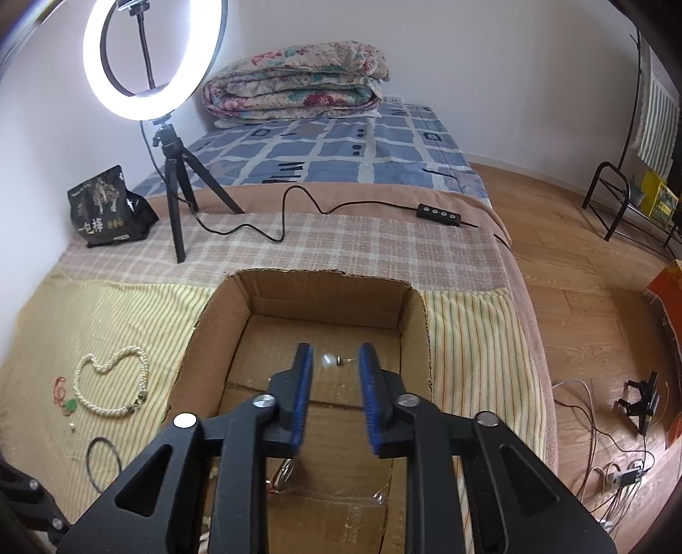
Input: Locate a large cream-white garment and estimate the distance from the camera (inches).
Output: large cream-white garment not found
Input: At which pixel can you see an open cardboard box, and how far away, in inches?
Output: (324, 294), 9 in
Input: I'm checking: the tripod near (171, 179) further than 30 in from the camera? (yes/no)
Output: no
